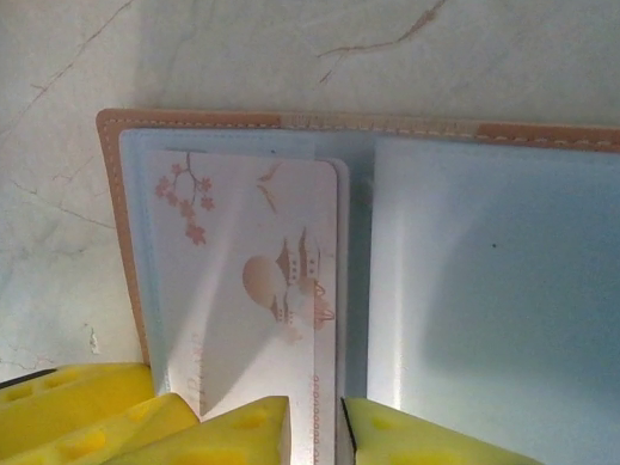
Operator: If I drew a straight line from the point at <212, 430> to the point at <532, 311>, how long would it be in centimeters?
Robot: The estimated distance from the point at <532, 311> to the point at <212, 430> is 6.2 centimeters.
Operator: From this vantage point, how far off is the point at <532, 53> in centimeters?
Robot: Relative to the camera, the point at <532, 53> sits at a depth of 8.0 centimeters.
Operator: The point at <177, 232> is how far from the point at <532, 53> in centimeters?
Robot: distance from the point at <532, 53> to the point at <177, 232> is roughly 8.8 centimeters
